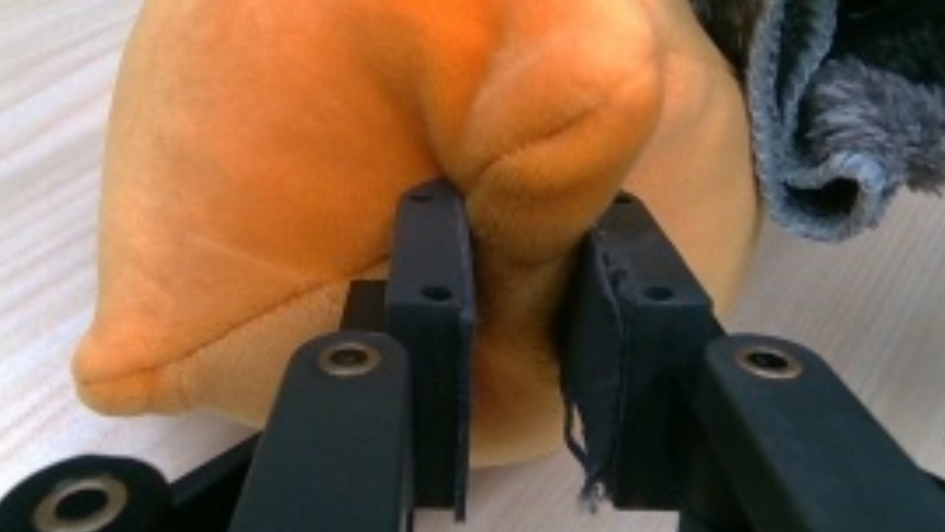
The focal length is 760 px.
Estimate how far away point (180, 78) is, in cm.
10.3
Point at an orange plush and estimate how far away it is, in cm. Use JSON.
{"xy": [418, 22], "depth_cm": 9.3}
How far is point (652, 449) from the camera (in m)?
0.079
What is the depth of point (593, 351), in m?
0.085
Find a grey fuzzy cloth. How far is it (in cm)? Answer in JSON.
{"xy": [897, 110], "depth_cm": 13.5}
